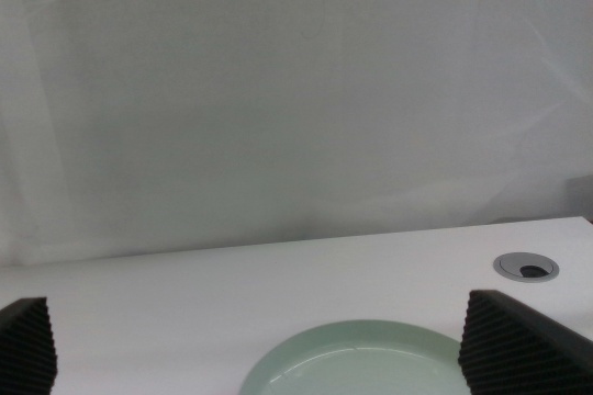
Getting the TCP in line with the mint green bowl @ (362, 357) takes 9 cm right and 18 cm down.
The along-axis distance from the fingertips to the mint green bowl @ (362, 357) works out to 23 cm.
